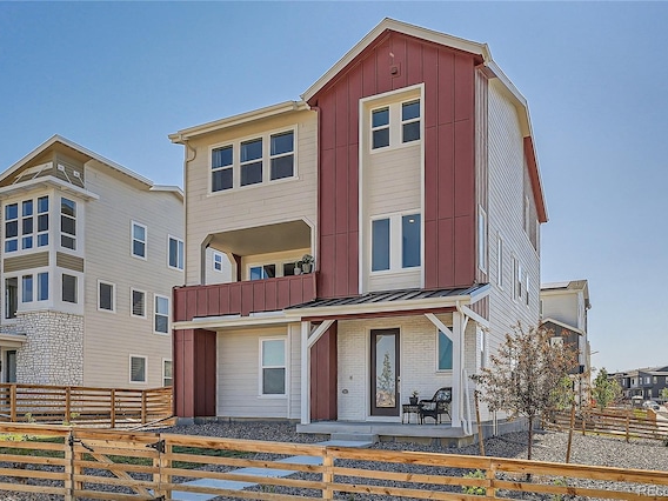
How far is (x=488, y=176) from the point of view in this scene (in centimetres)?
1765

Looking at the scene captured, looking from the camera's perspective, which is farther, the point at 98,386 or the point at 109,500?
the point at 98,386

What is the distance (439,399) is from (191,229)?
924 cm

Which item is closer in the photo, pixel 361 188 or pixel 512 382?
pixel 512 382

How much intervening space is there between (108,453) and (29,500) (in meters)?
1.64

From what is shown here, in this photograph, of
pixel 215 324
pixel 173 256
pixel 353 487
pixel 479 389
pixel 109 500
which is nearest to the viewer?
pixel 353 487

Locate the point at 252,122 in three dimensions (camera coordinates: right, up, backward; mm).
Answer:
(-2330, 3642, -19950)

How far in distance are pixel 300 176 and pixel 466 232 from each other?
17.3ft

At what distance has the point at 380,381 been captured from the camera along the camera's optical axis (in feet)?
55.8

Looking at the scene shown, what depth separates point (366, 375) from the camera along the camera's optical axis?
1712cm

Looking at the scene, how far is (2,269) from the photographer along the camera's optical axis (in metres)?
26.7

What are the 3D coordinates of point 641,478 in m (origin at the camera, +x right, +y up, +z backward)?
(2.84, -2.10, -6.43)

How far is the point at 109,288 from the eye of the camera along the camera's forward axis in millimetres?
27859

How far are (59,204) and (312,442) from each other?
15.3m

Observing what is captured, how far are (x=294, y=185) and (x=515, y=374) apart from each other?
9011mm

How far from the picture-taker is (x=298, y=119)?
1954cm

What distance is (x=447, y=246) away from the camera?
1630 cm

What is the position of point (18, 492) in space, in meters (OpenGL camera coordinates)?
(-4.43, -3.39, -9.84)

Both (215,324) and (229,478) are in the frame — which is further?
(215,324)

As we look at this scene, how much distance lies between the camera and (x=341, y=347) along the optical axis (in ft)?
57.4

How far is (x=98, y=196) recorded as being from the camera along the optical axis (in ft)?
89.0

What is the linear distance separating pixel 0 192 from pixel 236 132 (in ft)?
38.6

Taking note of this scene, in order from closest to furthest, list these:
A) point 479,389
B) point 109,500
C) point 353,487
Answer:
point 353,487, point 109,500, point 479,389
